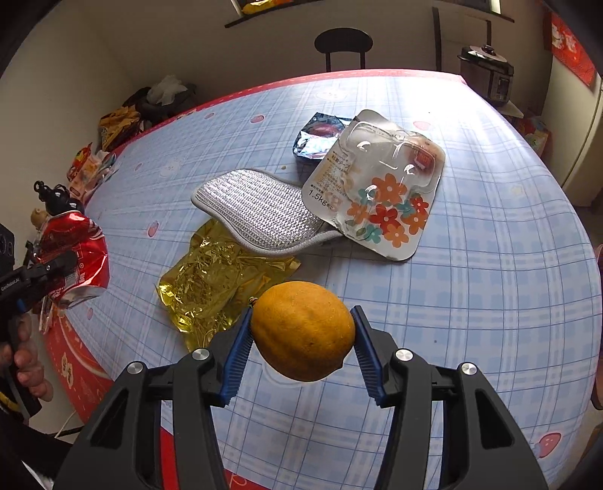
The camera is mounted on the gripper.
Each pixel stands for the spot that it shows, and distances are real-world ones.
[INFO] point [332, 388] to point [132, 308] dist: 26.5 centimeters
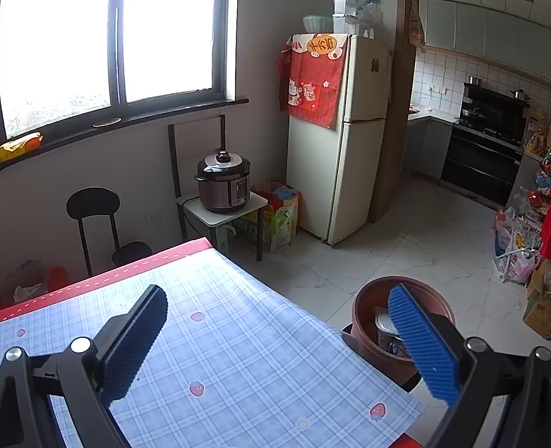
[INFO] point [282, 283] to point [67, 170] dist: 133.0 centimeters
